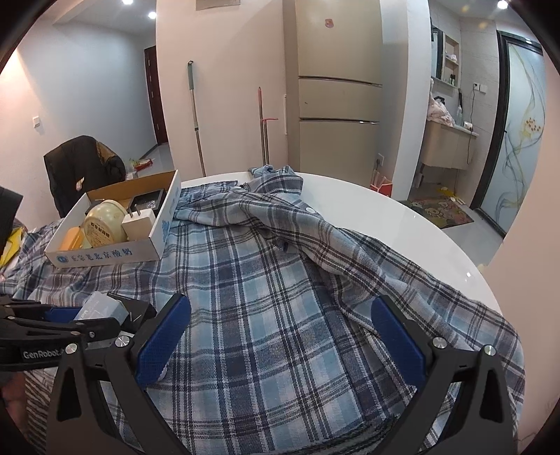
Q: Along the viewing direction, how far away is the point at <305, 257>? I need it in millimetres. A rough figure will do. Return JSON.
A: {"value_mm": 238}
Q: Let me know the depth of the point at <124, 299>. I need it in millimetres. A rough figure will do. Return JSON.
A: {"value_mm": 173}
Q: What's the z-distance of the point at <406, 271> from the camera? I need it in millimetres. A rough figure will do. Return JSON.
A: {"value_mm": 204}
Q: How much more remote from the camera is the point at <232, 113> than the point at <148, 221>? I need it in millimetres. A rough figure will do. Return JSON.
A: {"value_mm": 1155}
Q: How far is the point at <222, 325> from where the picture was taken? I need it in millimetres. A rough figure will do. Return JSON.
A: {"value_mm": 179}
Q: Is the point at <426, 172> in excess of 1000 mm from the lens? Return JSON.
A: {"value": true}
